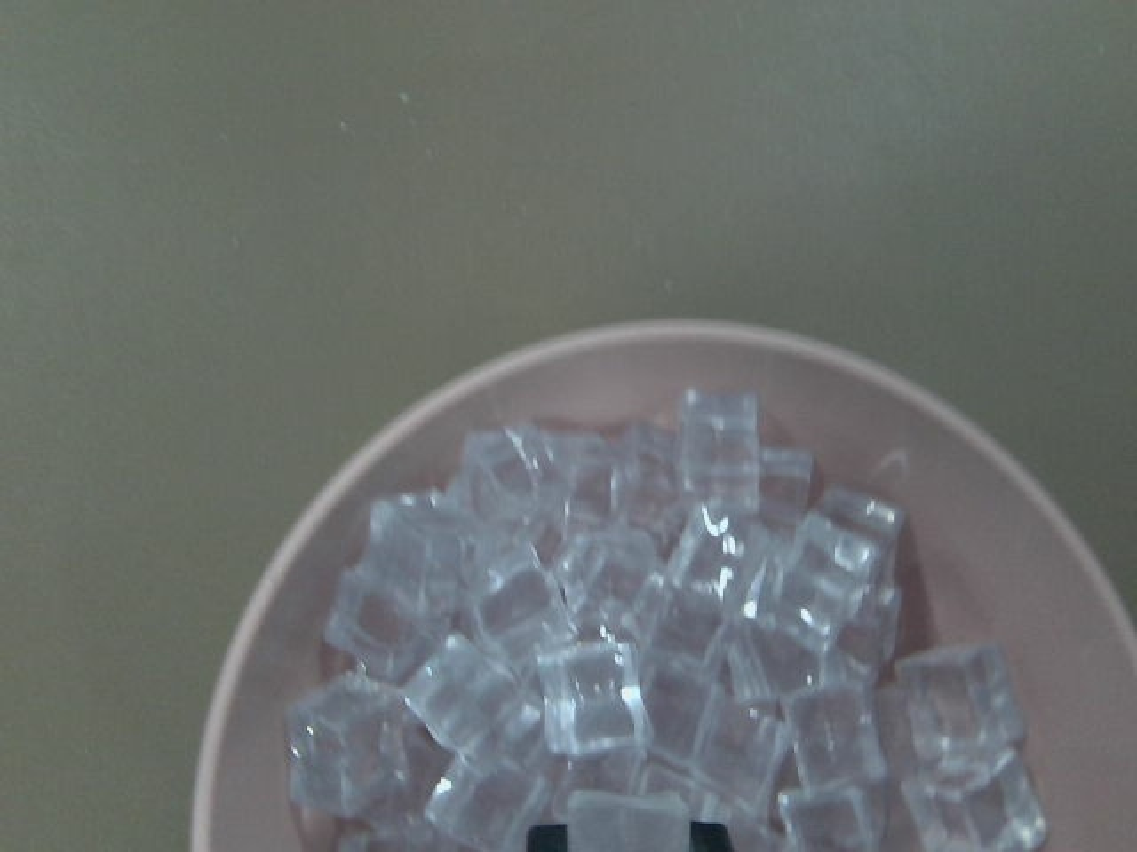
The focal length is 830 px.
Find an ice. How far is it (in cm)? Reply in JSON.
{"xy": [590, 678], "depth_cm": 20.6}
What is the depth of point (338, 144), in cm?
30.8
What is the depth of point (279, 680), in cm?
18.8
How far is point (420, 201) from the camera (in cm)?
30.4
